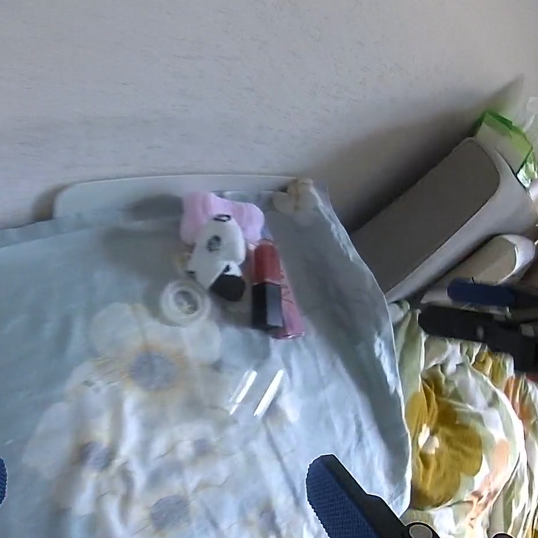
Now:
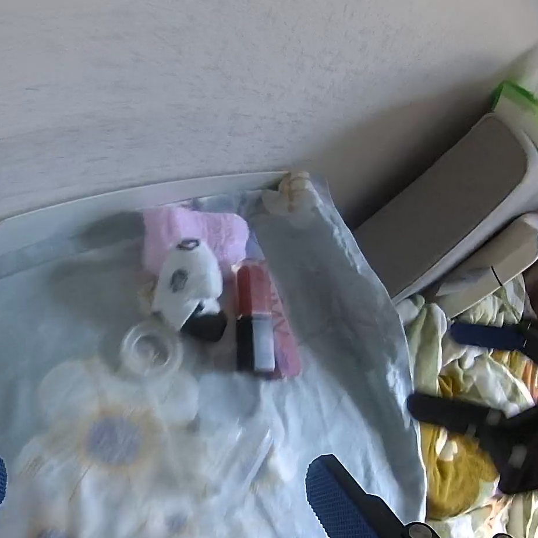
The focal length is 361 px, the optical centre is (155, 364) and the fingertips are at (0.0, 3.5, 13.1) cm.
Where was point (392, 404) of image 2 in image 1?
[379, 371]
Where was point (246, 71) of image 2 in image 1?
[273, 94]
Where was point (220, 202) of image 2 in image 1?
[240, 197]
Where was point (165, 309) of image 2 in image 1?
[198, 270]
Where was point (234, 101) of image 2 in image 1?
[262, 116]
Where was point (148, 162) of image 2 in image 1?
[190, 156]
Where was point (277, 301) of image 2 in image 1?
[284, 277]
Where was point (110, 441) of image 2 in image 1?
[149, 371]
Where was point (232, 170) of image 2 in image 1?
[252, 171]
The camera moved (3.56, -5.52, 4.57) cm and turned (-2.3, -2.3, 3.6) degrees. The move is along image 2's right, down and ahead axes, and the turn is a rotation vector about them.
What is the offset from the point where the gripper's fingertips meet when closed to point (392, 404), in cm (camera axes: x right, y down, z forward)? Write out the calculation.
Match in image 1: (379, 371)
Lens distortion: too large to triangulate
Estimated depth ≈ 27.5 cm
Right of the camera ≈ 21.6 cm
Down from the camera ≈ 3.7 cm
Offset = (right, down, depth) − fingertips = (21.6, 3.7, 27.5) − (0.0, 3.5, 13.1) = (21.6, 0.2, 14.4) cm
If I closed now, would that point be between the fingertips? no
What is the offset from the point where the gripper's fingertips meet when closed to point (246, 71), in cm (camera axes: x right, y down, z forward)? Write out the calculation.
Match in image 1: (273, 94)
Lens distortion: too large to triangulate
Estimated depth ≈ 16.8 cm
Right of the camera ≈ 5.8 cm
Down from the camera ≈ -18.7 cm
Offset = (right, down, depth) − fingertips = (5.8, -18.7, 16.8) − (0.0, 3.5, 13.1) = (5.8, -22.2, 3.7) cm
If I closed now, would that point be between the fingertips? no
